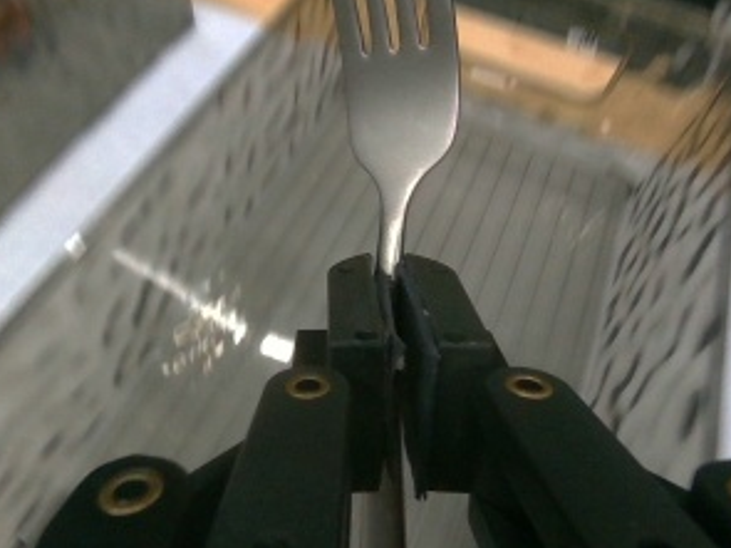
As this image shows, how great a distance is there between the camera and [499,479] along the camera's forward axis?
66 mm

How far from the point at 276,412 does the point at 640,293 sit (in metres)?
0.175

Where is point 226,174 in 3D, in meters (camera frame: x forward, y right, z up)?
(0.186, -0.049, 0.035)

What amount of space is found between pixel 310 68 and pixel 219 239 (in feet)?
0.272

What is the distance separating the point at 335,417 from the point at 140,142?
0.219 meters

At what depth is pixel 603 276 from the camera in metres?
0.233

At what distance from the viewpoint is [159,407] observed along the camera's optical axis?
183 millimetres

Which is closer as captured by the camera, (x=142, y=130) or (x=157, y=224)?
(x=157, y=224)

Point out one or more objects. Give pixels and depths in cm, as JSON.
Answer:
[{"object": "fork", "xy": [395, 90], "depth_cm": 10.8}]

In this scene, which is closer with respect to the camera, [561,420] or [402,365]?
[561,420]

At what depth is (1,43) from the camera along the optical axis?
0.838ft

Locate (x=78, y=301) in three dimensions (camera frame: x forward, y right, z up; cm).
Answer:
(13.4, -7.4, -0.7)

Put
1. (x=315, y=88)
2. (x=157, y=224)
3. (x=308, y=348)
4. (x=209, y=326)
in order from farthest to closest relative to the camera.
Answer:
(x=315, y=88) > (x=209, y=326) > (x=157, y=224) > (x=308, y=348)

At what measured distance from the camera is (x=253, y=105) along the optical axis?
0.611 ft

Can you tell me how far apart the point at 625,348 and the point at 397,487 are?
13.6 centimetres

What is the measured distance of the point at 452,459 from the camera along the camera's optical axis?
7.6cm

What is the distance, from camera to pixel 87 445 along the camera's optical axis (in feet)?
0.557

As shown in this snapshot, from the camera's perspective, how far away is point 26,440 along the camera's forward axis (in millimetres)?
136
